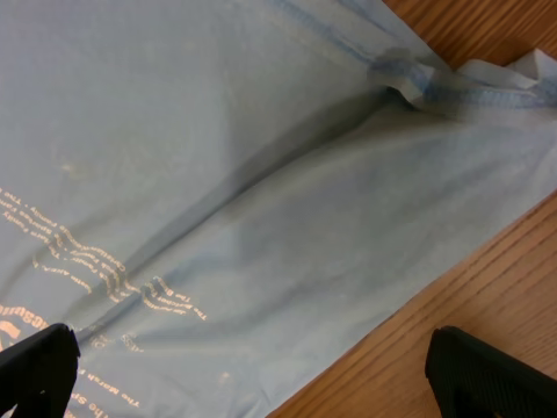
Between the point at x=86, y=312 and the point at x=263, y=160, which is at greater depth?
point at x=86, y=312
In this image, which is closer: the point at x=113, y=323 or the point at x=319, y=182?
point at x=319, y=182
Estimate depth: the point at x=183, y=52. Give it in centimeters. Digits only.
20.9
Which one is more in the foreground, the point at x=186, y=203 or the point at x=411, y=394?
point at x=186, y=203
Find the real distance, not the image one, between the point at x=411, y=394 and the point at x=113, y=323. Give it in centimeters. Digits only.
23.8
